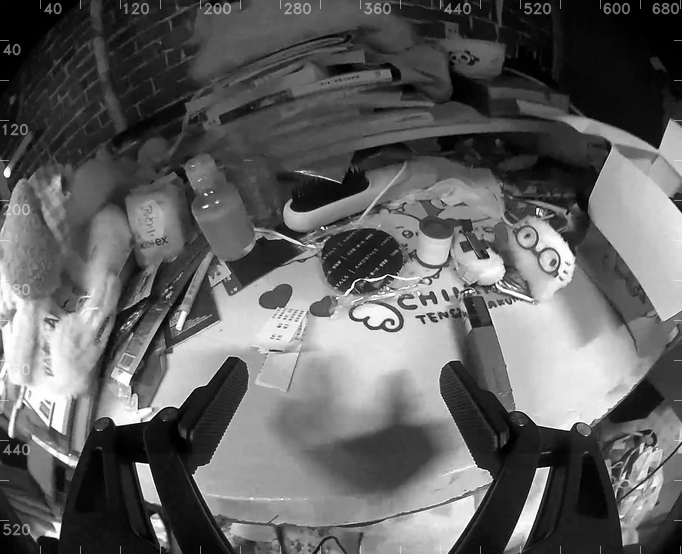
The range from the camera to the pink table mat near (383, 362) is 166 millimeters.
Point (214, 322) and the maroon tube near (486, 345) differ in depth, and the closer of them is the maroon tube near (486, 345).
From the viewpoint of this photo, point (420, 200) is 280 millimeters away.
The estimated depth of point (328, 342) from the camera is 181 millimeters.
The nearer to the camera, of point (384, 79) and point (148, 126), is point (384, 79).
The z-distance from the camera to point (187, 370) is 174 millimeters.
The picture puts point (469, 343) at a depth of 155 millimeters.
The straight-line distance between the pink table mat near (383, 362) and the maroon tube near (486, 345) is 68 millimeters.
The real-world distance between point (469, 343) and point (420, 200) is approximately 186 millimeters.
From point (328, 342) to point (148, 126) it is 519 millimeters.
